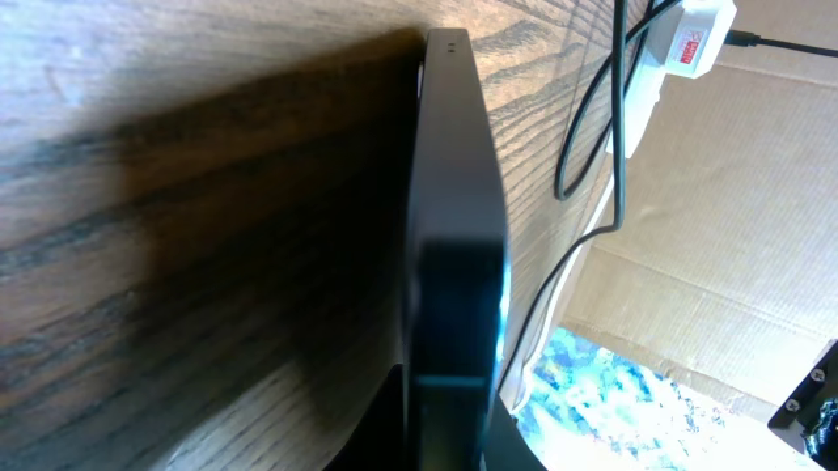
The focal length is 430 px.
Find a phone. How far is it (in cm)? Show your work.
Location: (457, 196)
Endpoints: (405, 249), (507, 249)
Size in pixels = 507 - 405 = 102 px
Real size ~ 1.1 cm
Depth = focal length * real size / size in pixels = 430 * 1.1 / 102 = 4.6 cm
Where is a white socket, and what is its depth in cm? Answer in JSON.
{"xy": [690, 35], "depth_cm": 31.5}
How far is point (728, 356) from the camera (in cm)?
83.4
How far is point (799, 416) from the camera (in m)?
0.209
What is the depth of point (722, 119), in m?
0.722
